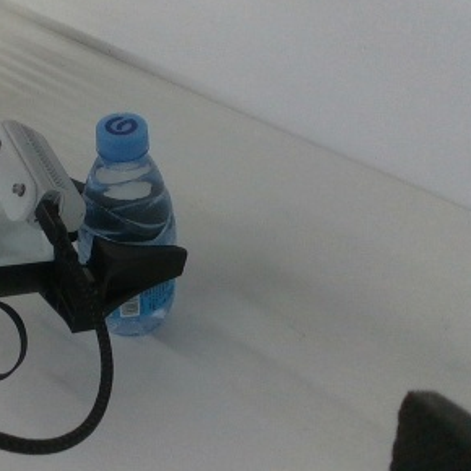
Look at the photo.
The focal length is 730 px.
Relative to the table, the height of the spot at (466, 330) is 0 mm.
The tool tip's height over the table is 313 mm.
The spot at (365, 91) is 61 mm above the table.
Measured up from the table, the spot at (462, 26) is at 143 mm.
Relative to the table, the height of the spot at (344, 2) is 132 mm.
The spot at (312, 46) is 83 mm above the table.
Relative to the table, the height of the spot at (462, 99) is 86 mm.
